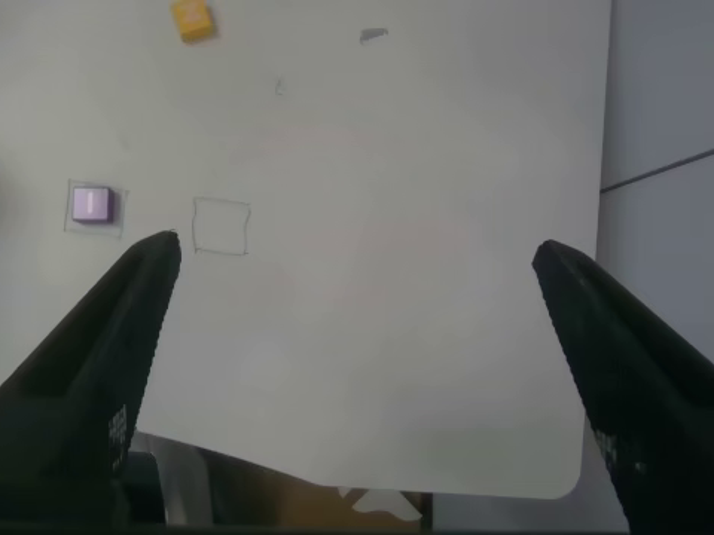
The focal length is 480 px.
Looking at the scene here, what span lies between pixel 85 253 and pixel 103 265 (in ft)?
0.06

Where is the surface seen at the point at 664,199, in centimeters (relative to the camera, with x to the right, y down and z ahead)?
(27.0, -5.9, 44.5)

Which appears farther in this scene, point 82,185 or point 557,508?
point 557,508

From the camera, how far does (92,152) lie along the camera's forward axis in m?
0.41

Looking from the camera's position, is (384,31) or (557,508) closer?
(384,31)

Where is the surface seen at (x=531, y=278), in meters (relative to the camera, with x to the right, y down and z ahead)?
(0.167, 0.011, 0.478)

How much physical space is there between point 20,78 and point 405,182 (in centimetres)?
35.9

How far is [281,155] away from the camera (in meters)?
0.44

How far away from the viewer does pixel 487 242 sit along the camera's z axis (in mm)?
473

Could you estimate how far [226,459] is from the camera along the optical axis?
39.56 inches

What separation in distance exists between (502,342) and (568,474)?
141 mm

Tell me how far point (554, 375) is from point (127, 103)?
1.544 feet

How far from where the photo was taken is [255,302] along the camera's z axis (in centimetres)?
43.0

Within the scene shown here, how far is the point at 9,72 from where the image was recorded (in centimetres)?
40.2

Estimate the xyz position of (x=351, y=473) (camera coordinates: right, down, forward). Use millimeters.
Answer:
(-5, 186, 434)

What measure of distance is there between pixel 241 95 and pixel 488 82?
0.787 feet

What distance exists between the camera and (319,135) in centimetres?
45.1

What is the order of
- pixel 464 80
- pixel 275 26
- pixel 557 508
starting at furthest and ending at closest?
pixel 557 508, pixel 464 80, pixel 275 26

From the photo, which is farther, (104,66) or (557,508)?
(557,508)

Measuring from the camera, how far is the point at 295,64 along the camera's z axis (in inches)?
17.77

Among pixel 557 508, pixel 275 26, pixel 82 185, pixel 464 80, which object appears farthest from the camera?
pixel 557 508

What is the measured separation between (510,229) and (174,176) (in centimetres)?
31.9

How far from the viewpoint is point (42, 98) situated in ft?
1.33
